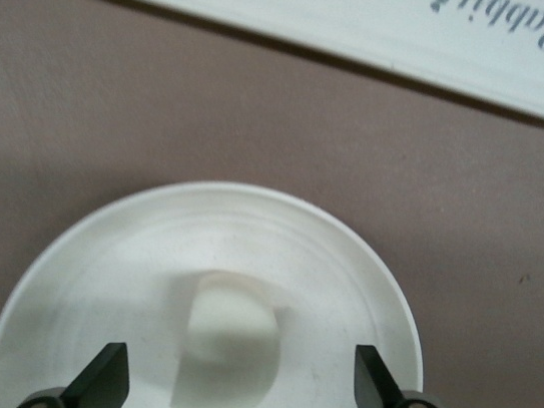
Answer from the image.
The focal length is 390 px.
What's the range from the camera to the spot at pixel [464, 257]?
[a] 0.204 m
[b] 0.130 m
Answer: [a] 0.204 m
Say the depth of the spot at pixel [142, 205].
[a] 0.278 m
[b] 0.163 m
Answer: [b] 0.163 m
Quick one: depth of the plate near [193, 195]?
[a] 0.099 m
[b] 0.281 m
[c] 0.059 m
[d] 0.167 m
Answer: [d] 0.167 m
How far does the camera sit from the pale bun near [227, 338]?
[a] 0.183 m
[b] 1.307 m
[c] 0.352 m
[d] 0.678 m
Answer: [a] 0.183 m
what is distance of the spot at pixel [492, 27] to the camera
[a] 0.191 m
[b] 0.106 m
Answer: [a] 0.191 m
